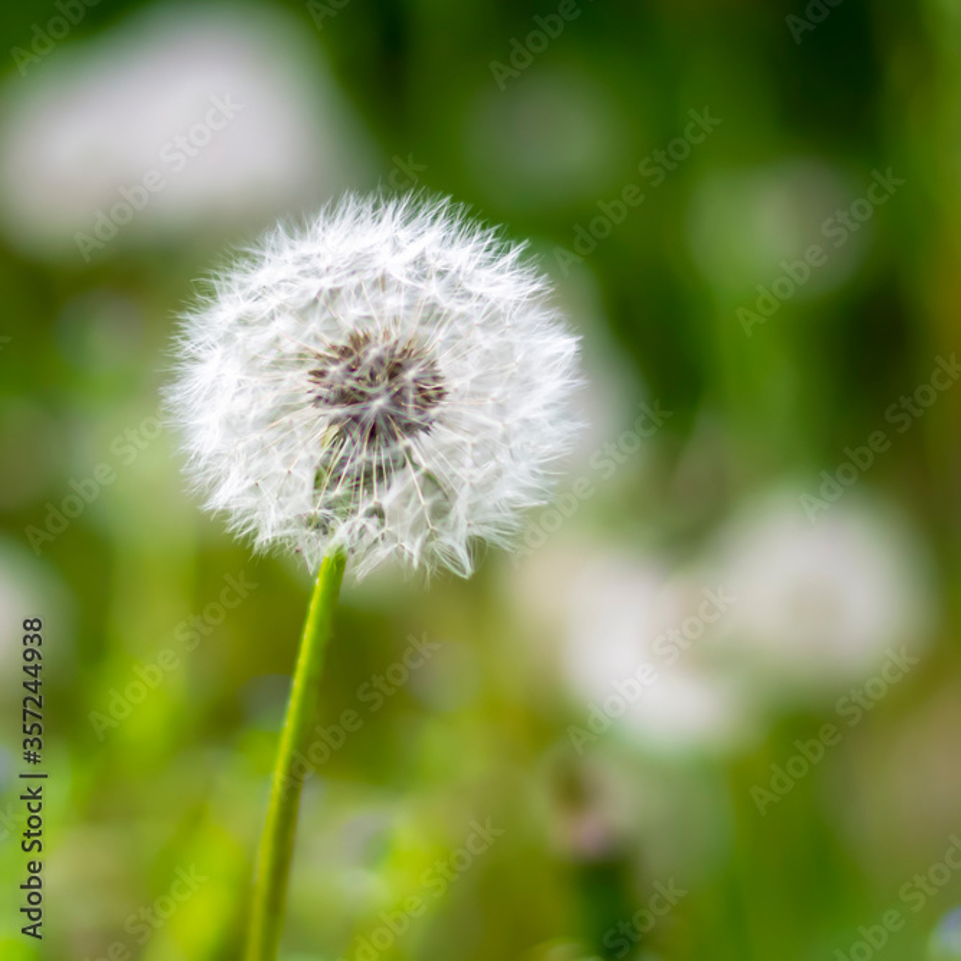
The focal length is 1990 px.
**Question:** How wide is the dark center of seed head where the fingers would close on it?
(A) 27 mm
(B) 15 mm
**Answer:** (B)

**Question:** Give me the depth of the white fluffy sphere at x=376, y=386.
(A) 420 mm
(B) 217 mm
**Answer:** (B)

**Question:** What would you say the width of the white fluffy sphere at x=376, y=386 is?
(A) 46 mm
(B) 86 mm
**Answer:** (A)

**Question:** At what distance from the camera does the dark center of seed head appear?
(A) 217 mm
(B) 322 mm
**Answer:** (A)

